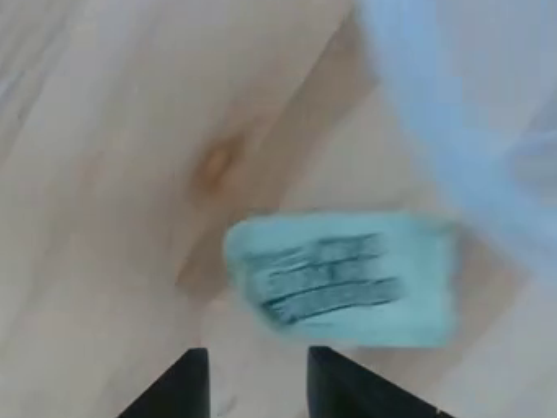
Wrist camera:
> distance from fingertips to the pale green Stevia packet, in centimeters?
The pale green Stevia packet sits 3.0 centimetres from the gripper's fingertips.
